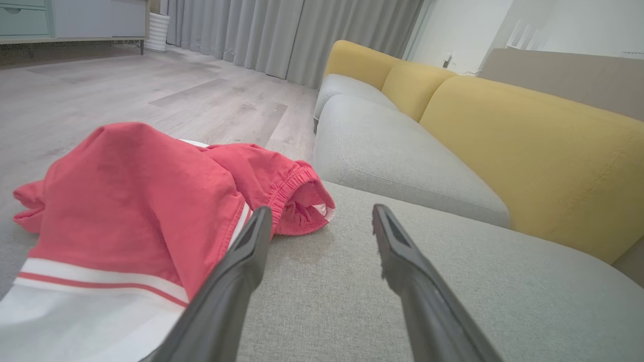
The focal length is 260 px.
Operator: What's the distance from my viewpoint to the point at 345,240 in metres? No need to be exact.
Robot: 0.32 meters
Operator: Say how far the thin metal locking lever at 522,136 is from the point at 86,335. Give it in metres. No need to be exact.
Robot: I can't tell, because I don't see any thin metal locking lever.
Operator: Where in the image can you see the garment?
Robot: 131,211
